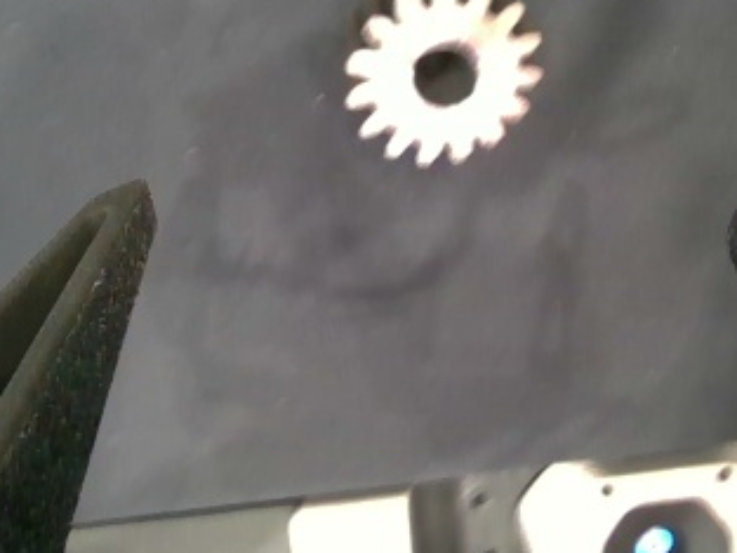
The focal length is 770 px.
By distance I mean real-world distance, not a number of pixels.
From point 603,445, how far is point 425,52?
0.180 m

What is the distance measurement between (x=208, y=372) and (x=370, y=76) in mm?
120

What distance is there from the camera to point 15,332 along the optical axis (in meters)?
0.090

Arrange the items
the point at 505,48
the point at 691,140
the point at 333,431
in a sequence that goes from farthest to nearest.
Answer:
the point at 333,431
the point at 691,140
the point at 505,48

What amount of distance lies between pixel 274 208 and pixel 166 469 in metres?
0.114

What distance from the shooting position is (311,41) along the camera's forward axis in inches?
6.92

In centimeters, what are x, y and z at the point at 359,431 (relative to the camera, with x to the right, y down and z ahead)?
(-0.3, 5.3, 26.5)

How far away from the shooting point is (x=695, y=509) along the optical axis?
1.214ft

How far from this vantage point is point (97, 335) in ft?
0.325

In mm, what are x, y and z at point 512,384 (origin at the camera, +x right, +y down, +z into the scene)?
(48, 36, 257)

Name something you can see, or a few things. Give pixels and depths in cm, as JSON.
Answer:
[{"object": "smaller gear", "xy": [443, 69], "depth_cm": 16.5}]

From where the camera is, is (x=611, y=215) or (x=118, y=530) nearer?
(x=611, y=215)

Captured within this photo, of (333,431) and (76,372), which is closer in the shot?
(76,372)

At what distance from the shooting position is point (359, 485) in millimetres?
284

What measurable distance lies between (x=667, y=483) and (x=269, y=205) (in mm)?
260

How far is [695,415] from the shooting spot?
27.7 cm

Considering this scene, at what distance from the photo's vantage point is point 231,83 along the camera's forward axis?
0.592ft

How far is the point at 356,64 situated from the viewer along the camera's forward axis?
0.511 feet
